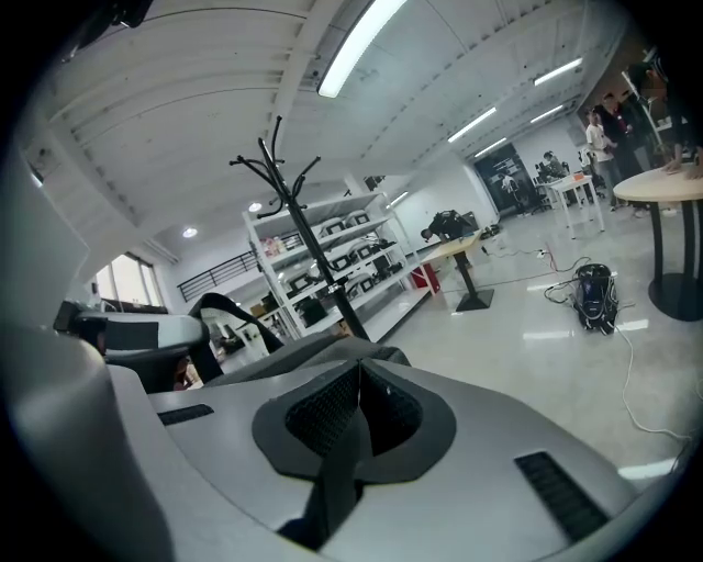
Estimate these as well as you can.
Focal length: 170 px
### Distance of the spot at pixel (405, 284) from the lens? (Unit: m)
2.949 m

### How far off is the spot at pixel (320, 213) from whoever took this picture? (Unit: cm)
205.3 cm

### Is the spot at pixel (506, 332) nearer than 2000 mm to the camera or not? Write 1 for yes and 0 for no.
1

